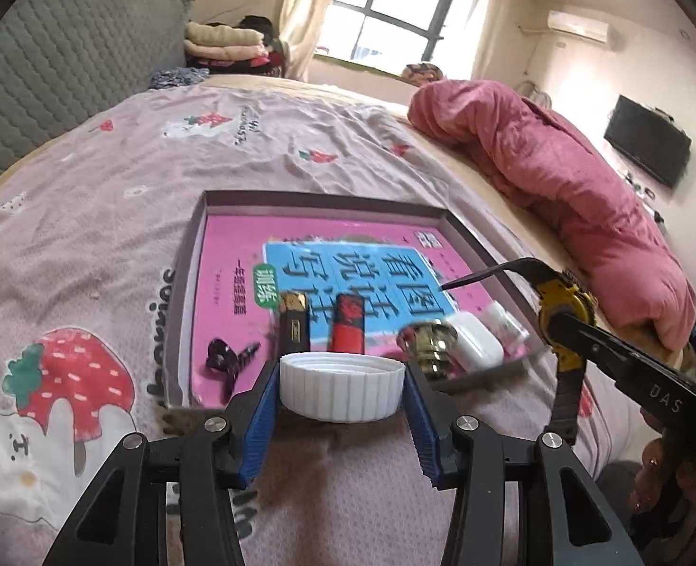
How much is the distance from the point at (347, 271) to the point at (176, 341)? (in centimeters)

15.9 centimeters

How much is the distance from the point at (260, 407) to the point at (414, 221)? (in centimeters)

32.6 centimeters

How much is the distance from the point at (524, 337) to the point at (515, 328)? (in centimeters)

1.2 centimeters

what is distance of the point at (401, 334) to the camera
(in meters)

0.192 meters

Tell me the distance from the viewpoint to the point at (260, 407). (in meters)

0.083 meters

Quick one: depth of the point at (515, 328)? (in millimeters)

227 millimeters

